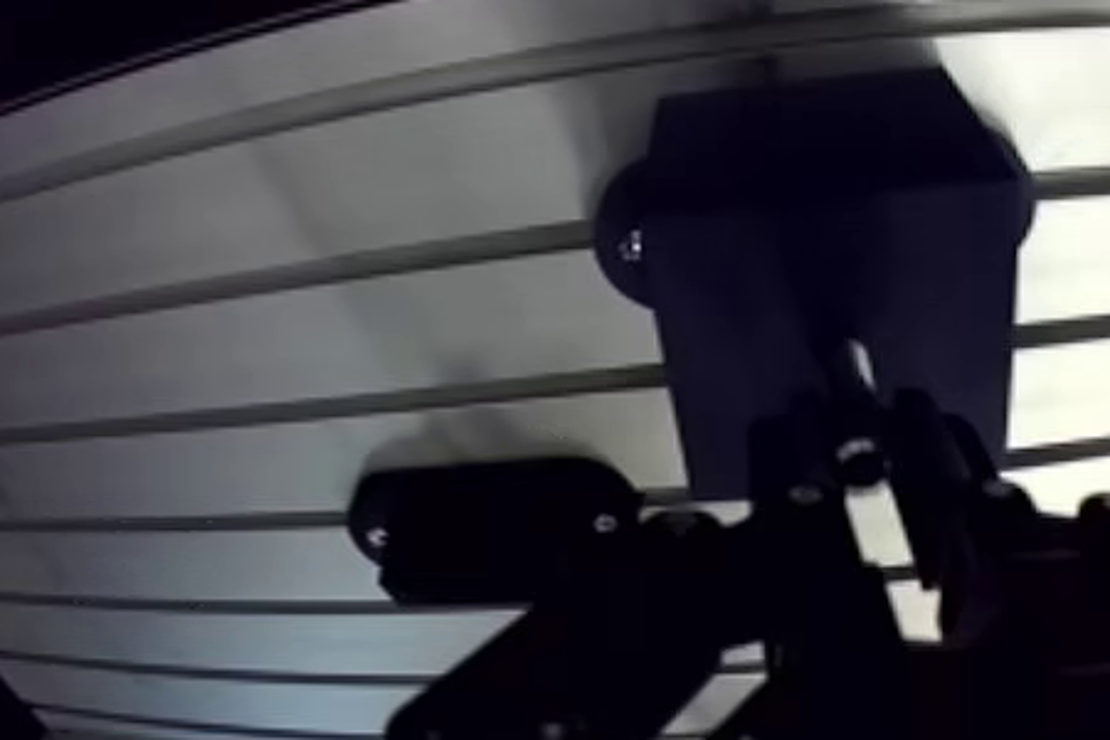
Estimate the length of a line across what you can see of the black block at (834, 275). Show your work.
Real size ≈ 7.6 cm
Edges: (644, 307), (1022, 244)
Size in pixels = √((1022 − 644)² + (307 − 244)²) = 383 px
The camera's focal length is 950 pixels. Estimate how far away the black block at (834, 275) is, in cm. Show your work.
Depth = focal length × real size / size in pixels = 950 × 7.6 / 383 = 18.9 cm
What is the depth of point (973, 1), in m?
0.222
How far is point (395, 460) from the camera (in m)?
0.308
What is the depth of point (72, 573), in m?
0.356
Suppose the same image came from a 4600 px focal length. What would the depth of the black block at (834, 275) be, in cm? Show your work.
Depth = focal length × real size / size in pixels = 4600 × 7.6 / 383 = 91.3 cm
